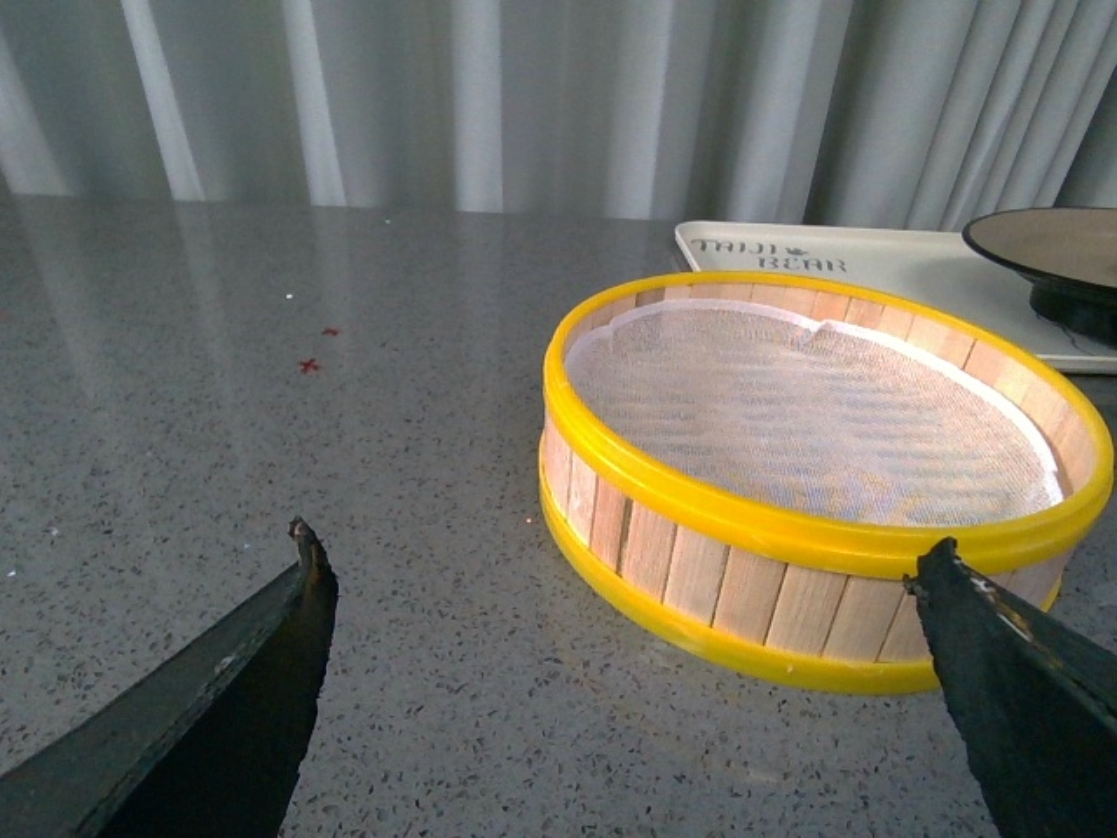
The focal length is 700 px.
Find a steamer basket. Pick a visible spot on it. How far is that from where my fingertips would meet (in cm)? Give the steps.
Where the fingertips would meet: pixel (618, 576), depth ~ 10.2 cm
Steamer basket: pixel (781, 594), depth ~ 21.3 cm
Ahead = object depth - fingertip depth = 21.3 - 10.2 = 11.1 cm
Right of the fingertips ~ 6.0 cm
Down from the fingertips ~ 2.9 cm
Total distance = sqrt(ahead**2 + right**2 + down**2) = sqrt(11.1**2 + 6.0**2 + 2.9**2) = 12.9 cm
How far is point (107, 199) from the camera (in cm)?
70.3
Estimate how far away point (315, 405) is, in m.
0.37
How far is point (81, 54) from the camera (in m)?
0.64
